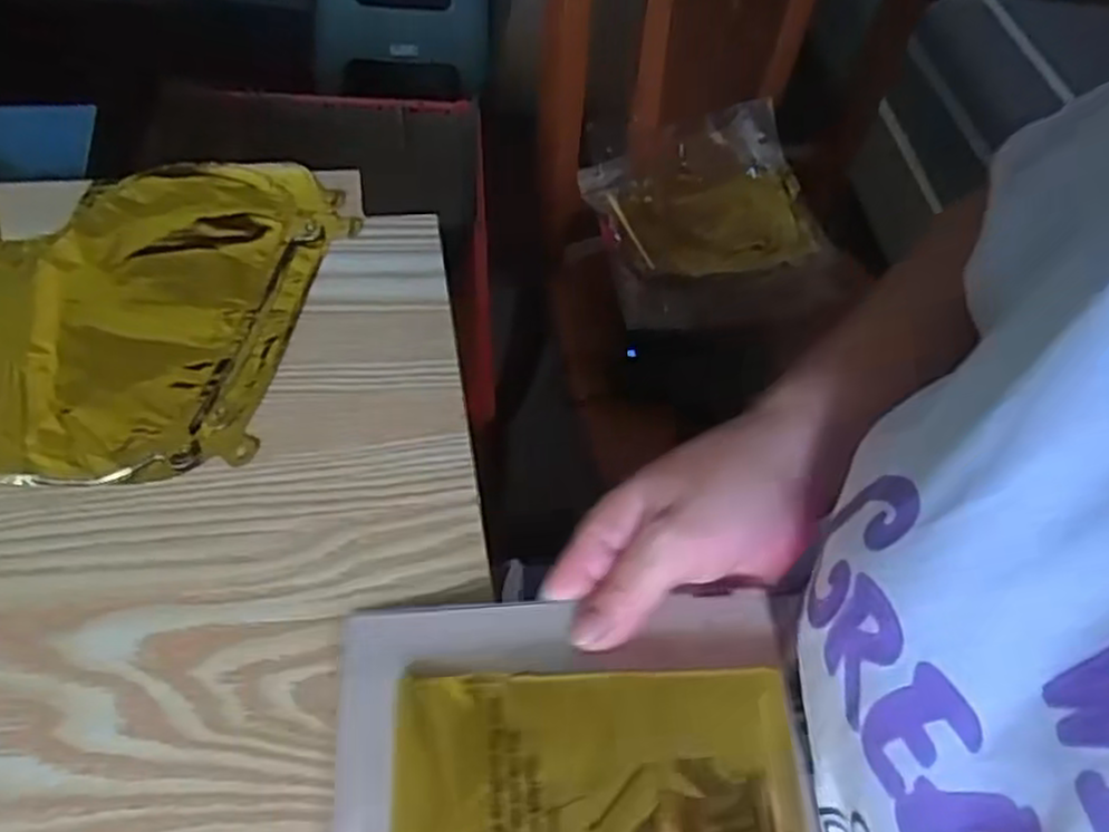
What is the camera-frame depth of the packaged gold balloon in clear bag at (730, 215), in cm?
87.9
